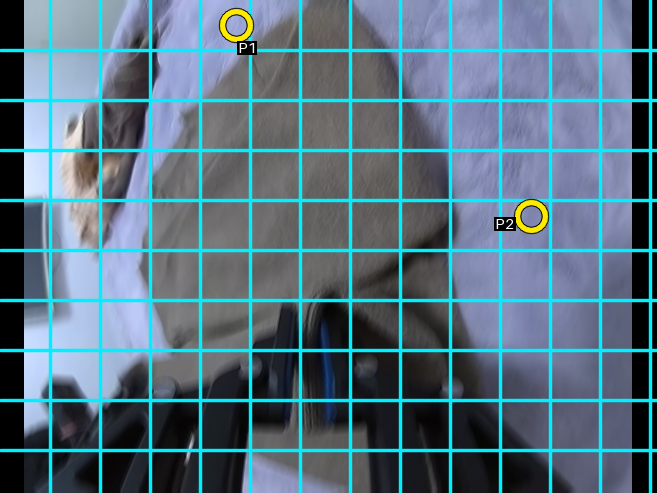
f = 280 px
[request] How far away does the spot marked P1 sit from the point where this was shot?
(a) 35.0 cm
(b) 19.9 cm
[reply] (b) 19.9 cm
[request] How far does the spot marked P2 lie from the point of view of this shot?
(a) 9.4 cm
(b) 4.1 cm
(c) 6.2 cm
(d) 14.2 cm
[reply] (a) 9.4 cm
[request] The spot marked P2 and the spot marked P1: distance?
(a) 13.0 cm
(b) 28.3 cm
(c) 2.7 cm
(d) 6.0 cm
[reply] (b) 28.3 cm
